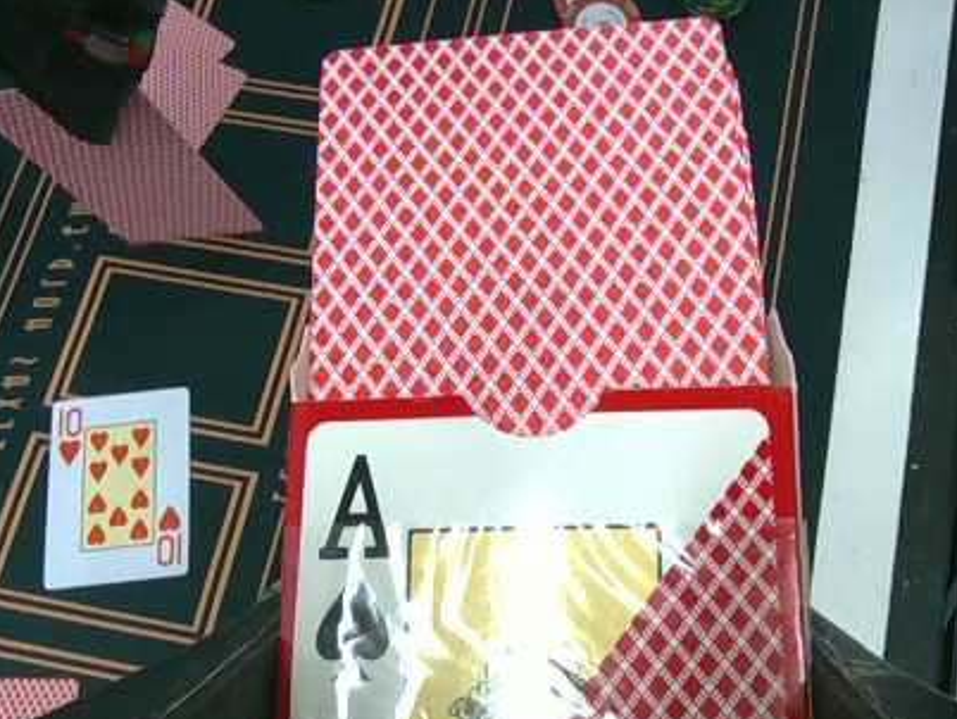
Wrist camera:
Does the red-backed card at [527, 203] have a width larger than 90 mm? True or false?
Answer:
false
